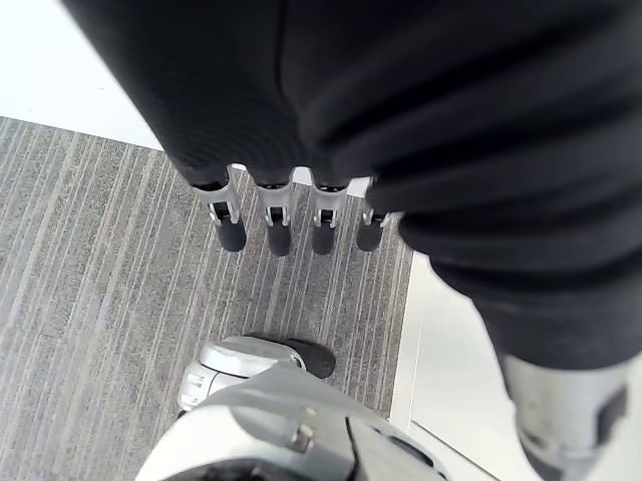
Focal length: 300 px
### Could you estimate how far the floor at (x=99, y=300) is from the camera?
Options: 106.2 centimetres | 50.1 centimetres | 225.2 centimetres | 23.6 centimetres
50.1 centimetres

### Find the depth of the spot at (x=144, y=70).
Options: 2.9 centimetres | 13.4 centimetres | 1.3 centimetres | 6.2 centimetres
6.2 centimetres

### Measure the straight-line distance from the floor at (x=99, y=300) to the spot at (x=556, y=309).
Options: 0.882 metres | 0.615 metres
0.615 metres

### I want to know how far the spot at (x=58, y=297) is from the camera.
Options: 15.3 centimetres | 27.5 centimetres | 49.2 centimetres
49.2 centimetres

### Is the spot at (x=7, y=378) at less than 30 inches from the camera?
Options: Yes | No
Yes

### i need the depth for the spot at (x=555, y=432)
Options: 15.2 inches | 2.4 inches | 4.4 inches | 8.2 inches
4.4 inches

